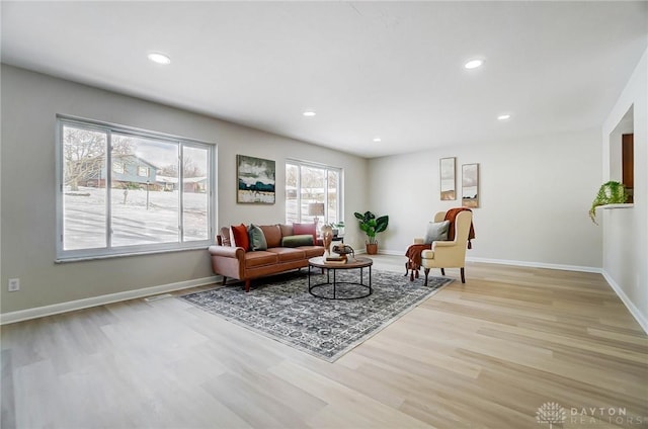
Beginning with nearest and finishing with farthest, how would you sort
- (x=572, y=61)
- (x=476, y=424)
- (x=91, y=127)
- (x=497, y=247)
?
1. (x=476, y=424)
2. (x=572, y=61)
3. (x=91, y=127)
4. (x=497, y=247)

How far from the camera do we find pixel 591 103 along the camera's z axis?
397 cm

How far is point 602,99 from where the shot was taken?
150 inches

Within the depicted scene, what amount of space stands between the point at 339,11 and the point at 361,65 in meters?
0.84

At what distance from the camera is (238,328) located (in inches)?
107

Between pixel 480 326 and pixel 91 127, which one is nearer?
pixel 480 326

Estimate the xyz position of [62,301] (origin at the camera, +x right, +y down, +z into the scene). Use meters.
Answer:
(-2.85, 0.94, 3.18)

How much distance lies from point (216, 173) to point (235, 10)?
282 centimetres

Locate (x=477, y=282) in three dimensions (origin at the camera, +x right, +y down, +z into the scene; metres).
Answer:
(2.31, 1.03, 4.41)

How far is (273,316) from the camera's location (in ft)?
9.87

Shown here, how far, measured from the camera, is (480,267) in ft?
18.4

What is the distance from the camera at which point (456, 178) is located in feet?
21.3

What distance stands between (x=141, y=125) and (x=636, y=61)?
5510 millimetres

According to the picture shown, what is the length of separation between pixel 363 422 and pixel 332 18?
2.66 m

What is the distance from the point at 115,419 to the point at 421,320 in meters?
2.46

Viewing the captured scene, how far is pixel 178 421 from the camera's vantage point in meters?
1.50

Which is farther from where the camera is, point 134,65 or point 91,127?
point 91,127

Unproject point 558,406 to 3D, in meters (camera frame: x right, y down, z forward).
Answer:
(1.28, 1.05, 1.59)

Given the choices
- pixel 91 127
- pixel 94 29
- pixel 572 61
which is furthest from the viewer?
pixel 91 127

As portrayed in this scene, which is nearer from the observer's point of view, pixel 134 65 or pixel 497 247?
pixel 134 65

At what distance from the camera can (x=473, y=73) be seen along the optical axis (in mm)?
3102

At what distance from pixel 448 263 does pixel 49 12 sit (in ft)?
16.2

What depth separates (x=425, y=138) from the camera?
231 inches
